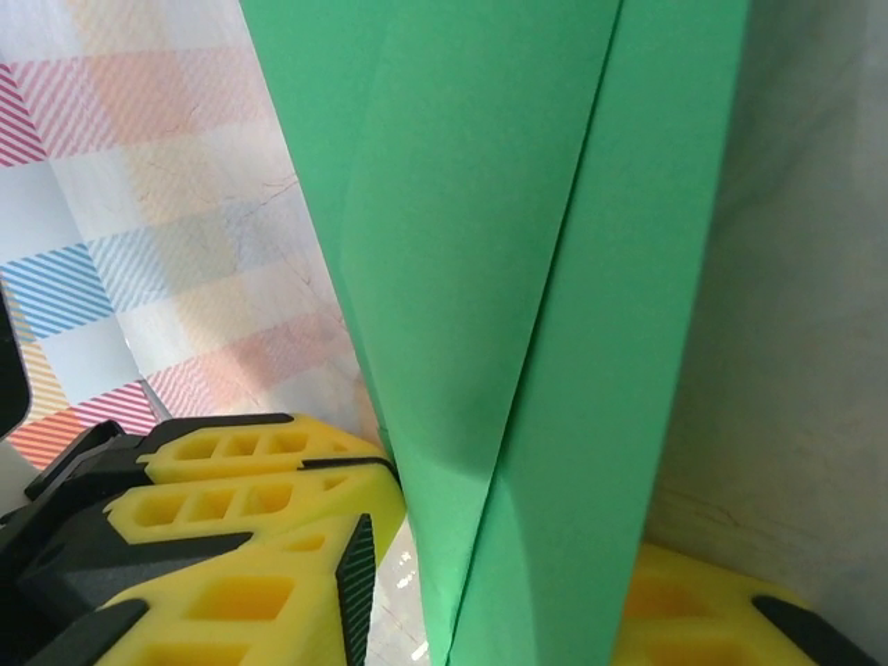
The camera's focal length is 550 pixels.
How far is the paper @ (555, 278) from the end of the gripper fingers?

0.05 m

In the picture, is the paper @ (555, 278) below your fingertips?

no

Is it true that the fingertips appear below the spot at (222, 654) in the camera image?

no

